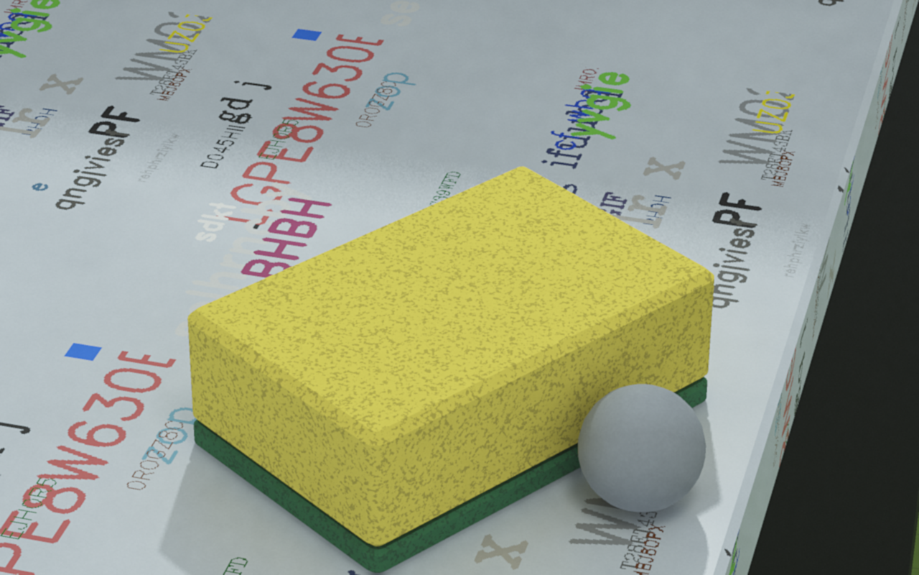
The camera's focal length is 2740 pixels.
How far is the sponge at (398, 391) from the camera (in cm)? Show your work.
Physical size ≈ 10.9 cm
Endpoints: (228, 466), (695, 261)
Size in pixels = √((695 − 228)² + (466 − 261)²) = 510 px
Depth = focal length × physical size ÷ size in pixels = 2740 × 10.9 ÷ 510 = 58.6 cm
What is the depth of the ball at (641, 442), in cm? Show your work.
Physical size ≈ 2.6 cm
Endpoints: (641, 384), (641, 512)
Size in pixels = 512 − 384 = 128 px
Depth = focal length × physical size ÷ size in pixels = 2740 × 2.6 ÷ 128 = 55.7 cm
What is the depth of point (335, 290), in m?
0.582
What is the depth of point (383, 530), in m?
0.549
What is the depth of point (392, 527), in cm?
55.0
